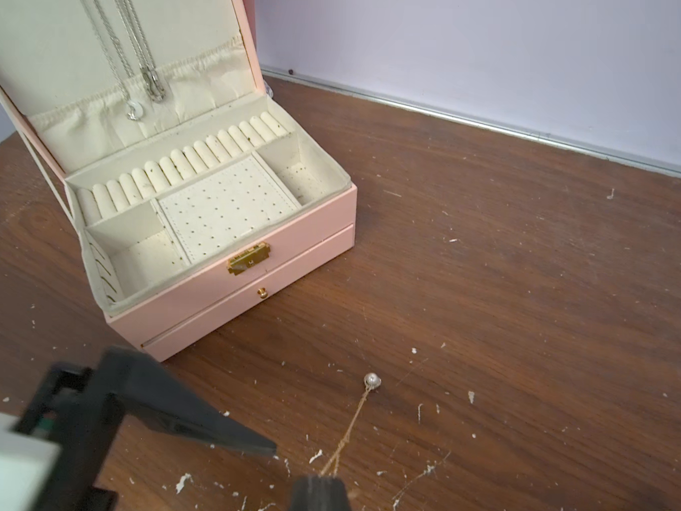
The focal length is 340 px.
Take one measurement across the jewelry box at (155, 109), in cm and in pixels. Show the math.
Actual span ≈ 26.2 cm
Edge pixels: (43, 174), (255, 52)
Span in pixels = √((255 − 43)² + (174 − 52)²) = 245 px
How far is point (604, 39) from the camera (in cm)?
35.5
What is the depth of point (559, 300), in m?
0.345
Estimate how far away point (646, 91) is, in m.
0.367
